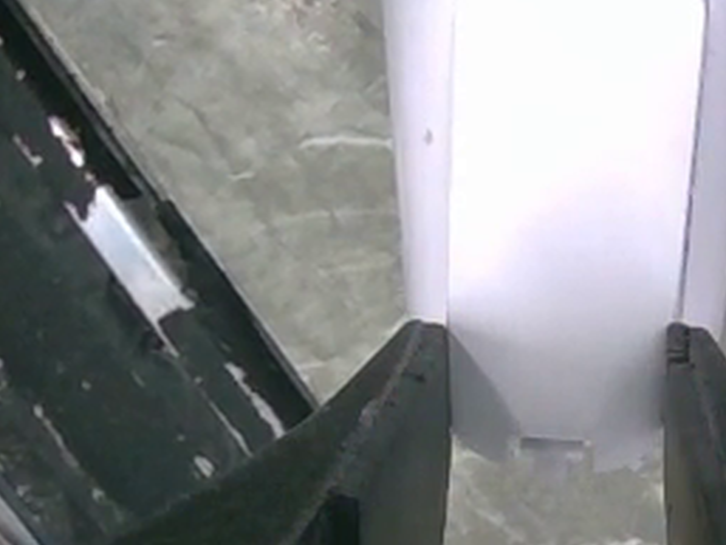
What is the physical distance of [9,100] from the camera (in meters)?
0.263

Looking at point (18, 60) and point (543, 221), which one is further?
point (18, 60)

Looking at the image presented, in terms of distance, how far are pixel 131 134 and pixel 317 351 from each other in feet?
0.191

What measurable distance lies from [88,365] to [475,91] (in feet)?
0.535

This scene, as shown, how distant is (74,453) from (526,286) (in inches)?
6.57

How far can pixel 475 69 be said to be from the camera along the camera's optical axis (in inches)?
5.24

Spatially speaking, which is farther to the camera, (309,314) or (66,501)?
(66,501)

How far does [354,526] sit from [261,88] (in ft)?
0.567

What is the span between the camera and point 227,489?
3.81 inches

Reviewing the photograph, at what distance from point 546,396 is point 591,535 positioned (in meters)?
0.126

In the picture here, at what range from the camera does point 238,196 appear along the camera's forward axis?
258 millimetres

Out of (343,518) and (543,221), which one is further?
(543,221)

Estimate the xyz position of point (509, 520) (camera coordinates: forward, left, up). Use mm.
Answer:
(266, -32, -53)

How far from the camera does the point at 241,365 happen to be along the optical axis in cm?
27.0

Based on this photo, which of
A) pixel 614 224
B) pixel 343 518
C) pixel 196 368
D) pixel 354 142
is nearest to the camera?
pixel 343 518

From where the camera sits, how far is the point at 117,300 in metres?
0.271

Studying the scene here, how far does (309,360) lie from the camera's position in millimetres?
266

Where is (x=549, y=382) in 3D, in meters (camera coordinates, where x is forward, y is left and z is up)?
(0.145, -0.022, -0.013)

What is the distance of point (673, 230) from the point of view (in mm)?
137

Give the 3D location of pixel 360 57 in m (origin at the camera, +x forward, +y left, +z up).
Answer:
(0.243, 0.000, 0.042)

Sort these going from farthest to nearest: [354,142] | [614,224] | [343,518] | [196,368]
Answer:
1. [196,368]
2. [354,142]
3. [614,224]
4. [343,518]

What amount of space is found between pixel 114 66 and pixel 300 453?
0.170 m

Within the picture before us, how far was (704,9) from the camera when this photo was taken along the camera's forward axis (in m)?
0.127
